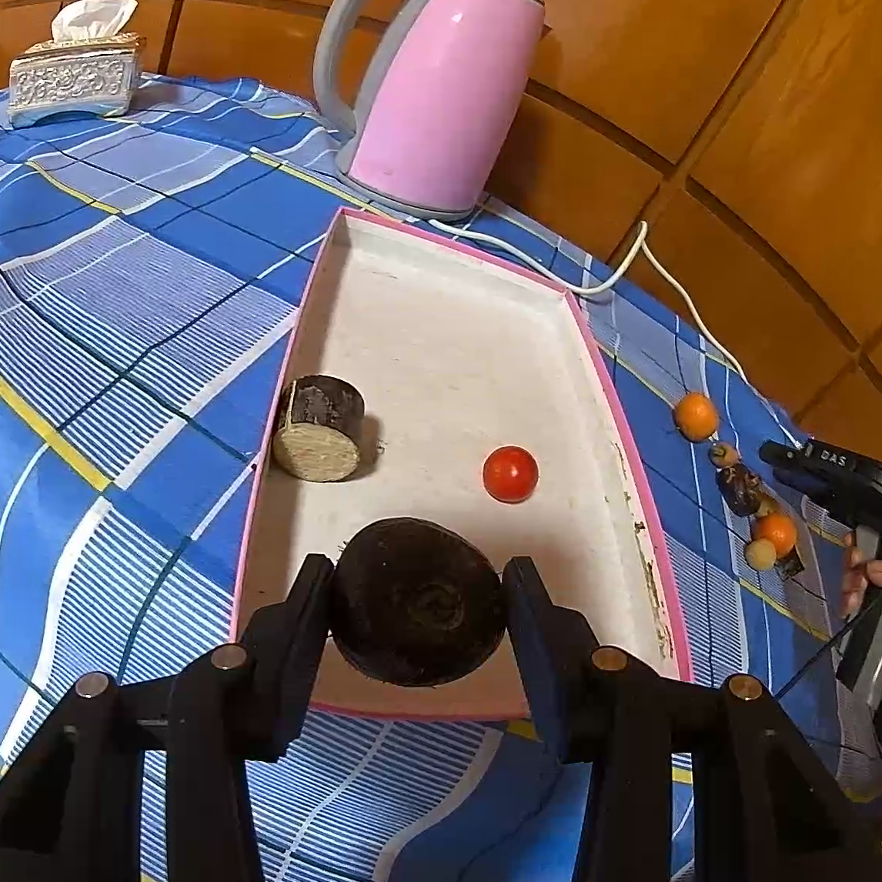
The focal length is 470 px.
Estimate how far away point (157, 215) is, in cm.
28.0
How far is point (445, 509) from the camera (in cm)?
21.1
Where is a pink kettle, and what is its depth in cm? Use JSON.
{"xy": [426, 125], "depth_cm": 32.9}
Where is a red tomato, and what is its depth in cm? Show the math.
Pixel: (512, 473)
Edge pixels: (482, 474), (538, 474)
Apparent span = 538 - 482 = 56 px
Physical span ~ 2.6 cm
Depth = focal length * physical span / apparent span = 470 * 2.6 / 56 = 21.8 cm
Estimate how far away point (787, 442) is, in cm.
43.2
